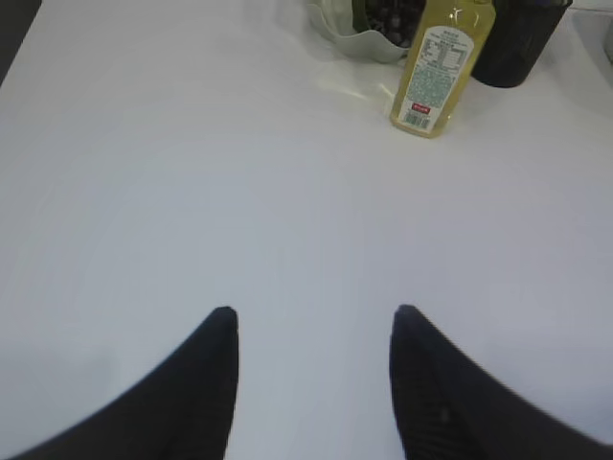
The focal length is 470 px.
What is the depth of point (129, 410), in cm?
7.4
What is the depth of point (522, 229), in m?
0.443
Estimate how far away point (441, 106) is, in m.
0.466
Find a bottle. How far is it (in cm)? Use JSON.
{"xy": [439, 68], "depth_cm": 43.4}
